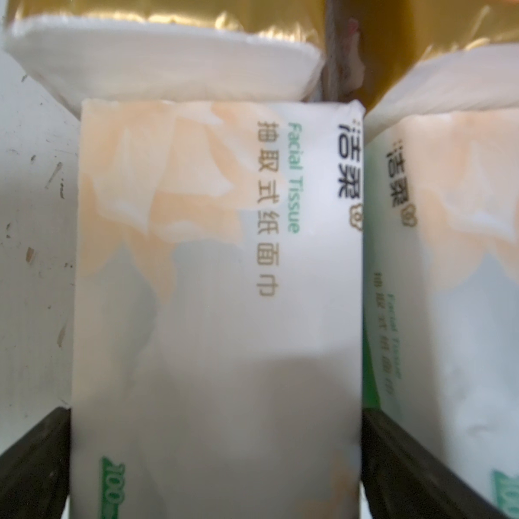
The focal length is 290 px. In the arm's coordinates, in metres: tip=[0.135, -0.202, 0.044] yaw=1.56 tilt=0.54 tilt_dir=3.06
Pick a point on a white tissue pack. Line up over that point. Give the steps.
White tissue pack: pixel (500, 280)
Going straight down, the gripper lands at: (213, 380)
Offset right in the picture ≈ 0.081 m
Offset up in the picture ≈ 0.044 m
Picture right, in the arm's axes = (cos(yaw), sin(yaw)) = (cos(1.56), sin(1.56)) = (0.011, 1.000)
Picture up, in the arm's axes = (-sin(yaw), cos(yaw)) = (-1.000, 0.011)
Move = offset right * picture right + offset up * picture up = 0.081 * (0.011, 1.000) + 0.044 * (-1.000, 0.011) = (-0.043, 0.081) m
Goal = tip + move = (0.135, -0.202) + (-0.043, 0.081) = (0.092, -0.121) m
Distance to move = sqrt((-0.043)^2 + 0.081^2) = 0.092 m
Lined up before the move (within 0.02 m)? 0.092 >= 0.02, so no
